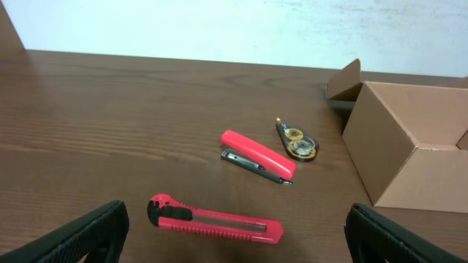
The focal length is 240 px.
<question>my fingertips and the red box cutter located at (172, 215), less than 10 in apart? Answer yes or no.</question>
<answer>yes</answer>
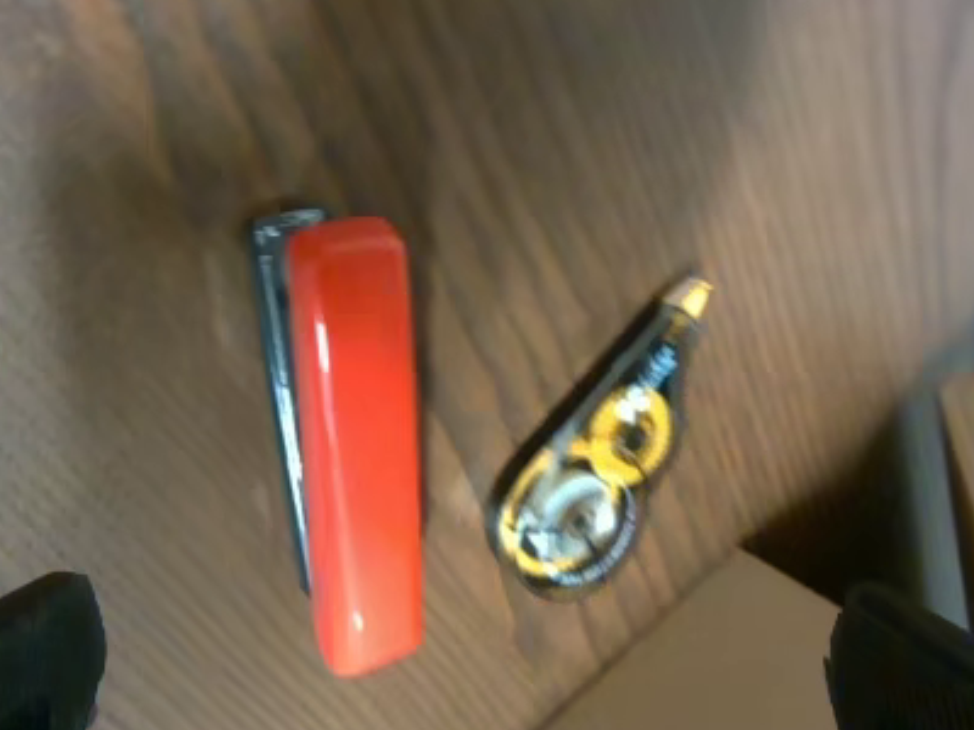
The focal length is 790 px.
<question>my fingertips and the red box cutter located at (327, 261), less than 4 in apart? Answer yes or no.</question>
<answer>yes</answer>
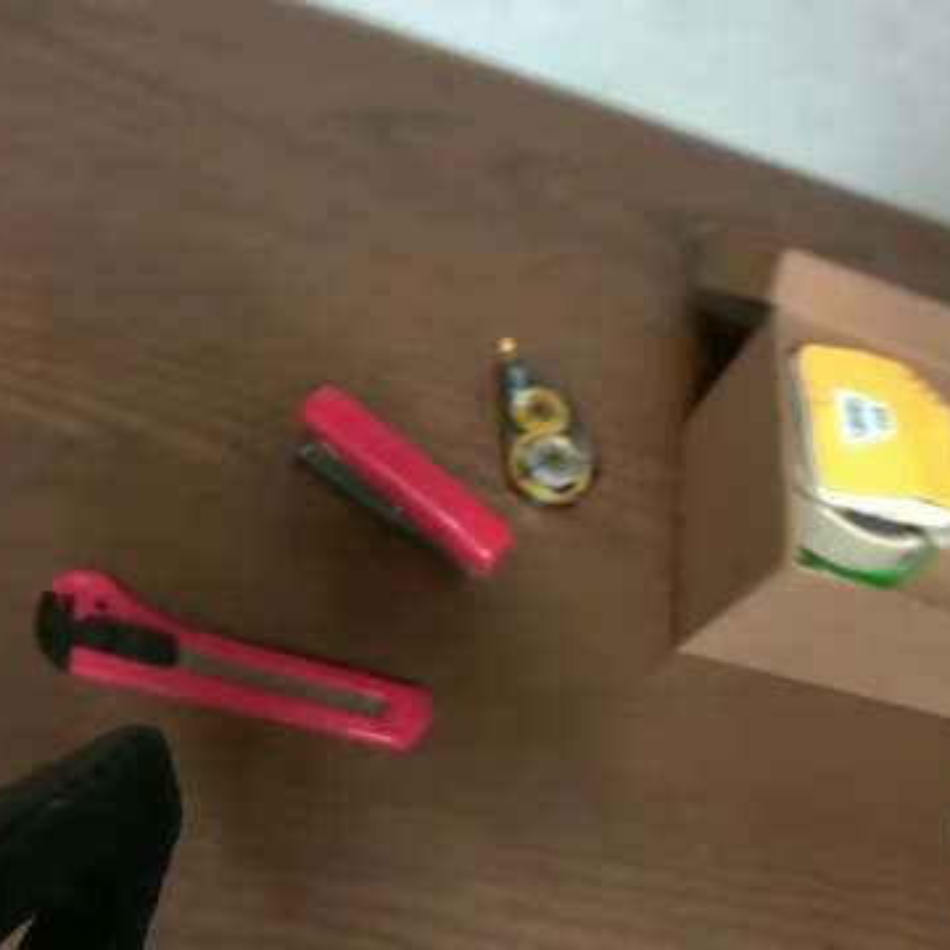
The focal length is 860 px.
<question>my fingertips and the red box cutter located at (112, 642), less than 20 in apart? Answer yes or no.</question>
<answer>yes</answer>
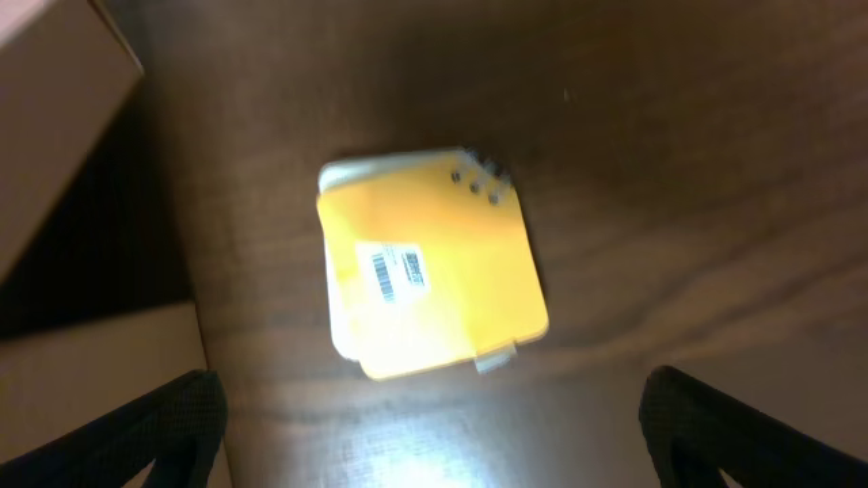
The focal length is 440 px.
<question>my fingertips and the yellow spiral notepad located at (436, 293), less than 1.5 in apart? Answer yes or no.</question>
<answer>no</answer>
